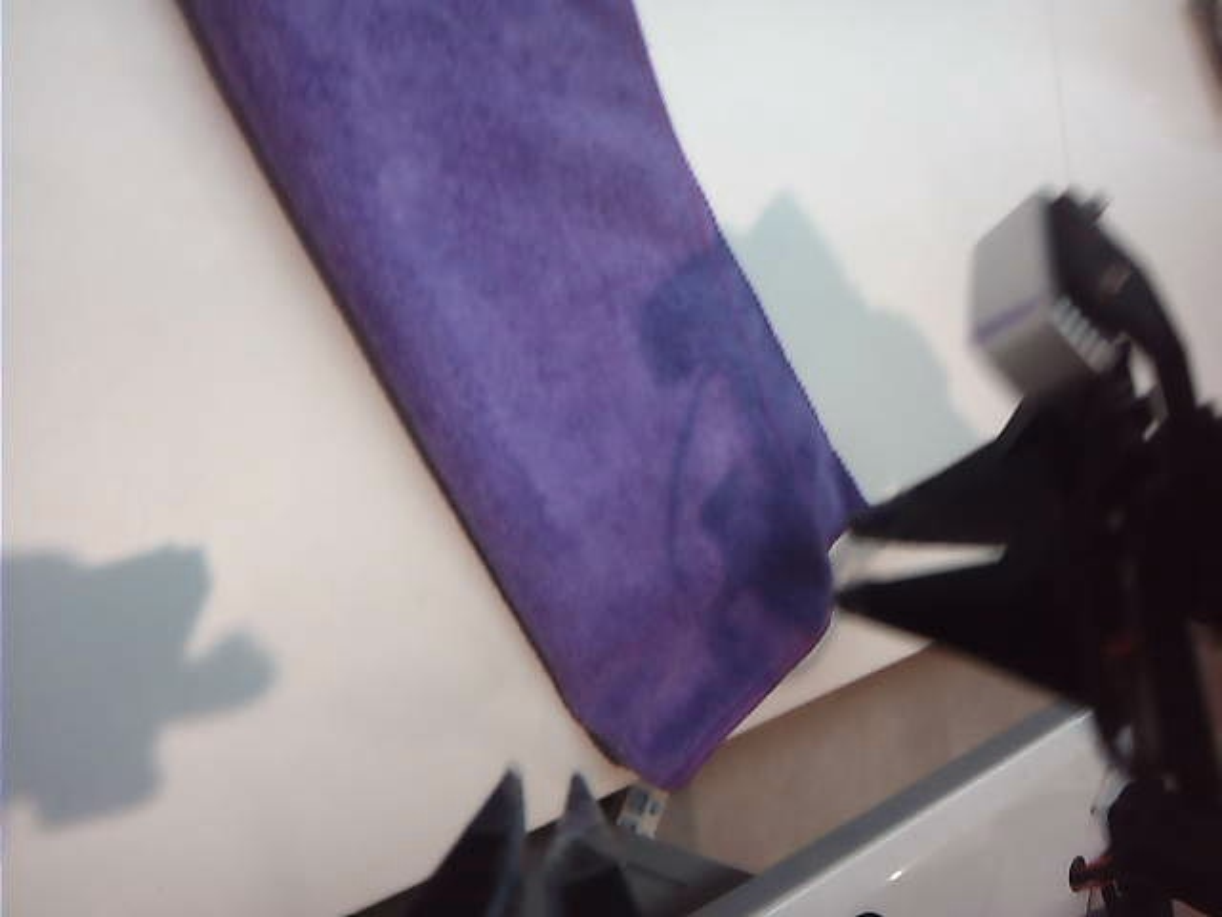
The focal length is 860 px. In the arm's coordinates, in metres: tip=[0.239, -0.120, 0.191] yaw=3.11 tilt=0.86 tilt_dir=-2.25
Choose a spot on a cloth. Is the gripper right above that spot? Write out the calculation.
Cloth: at (552, 383)
Where the gripper would land: (230, 668)
Offset right in the picture ≈ 0.090 m
Offset up in the picture ≈ 0.091 m
Picture right, in the arm's axes = (cos(yaw), sin(yaw)) = (cos(3.11), sin(3.11)) = (-1.000, 0.032)
Picture up, in the arm's axes = (-sin(yaw), cos(yaw)) = (-0.032, -1.000)
Move = offset right × picture right + offset up × picture up = 0.090 × (-1.000, 0.032) + 0.091 × (-0.032, -1.000) = (-0.093, -0.088) m
New position = tip + move = (0.239, -0.120) + (-0.093, -0.088) = (0.146, -0.208) m
Distance to move = √((-0.093)² + (-0.088)²) = 0.128 m
Lined up (within 0.02 m)? 0.128 ≥ 0.02, so no
